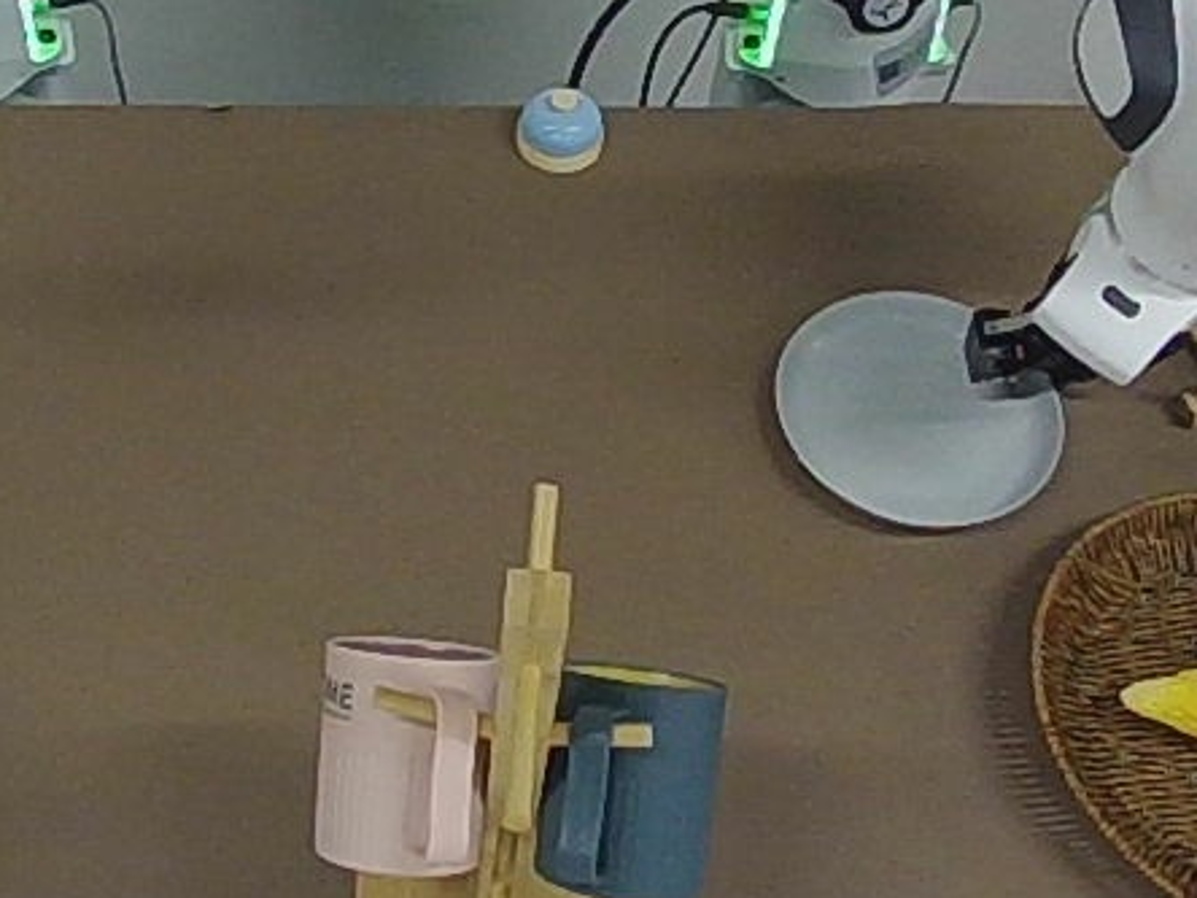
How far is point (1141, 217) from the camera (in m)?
0.881
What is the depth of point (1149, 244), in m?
0.882
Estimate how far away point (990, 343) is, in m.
1.021
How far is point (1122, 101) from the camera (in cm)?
86.5
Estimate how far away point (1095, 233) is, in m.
0.912
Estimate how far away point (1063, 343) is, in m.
0.911
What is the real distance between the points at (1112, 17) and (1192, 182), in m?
0.103
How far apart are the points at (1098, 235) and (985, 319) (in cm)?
12.5
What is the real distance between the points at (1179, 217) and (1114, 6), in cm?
11.7
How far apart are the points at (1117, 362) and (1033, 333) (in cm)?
11.3
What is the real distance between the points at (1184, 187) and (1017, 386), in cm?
27.3
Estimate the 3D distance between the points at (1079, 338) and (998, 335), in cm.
12.1
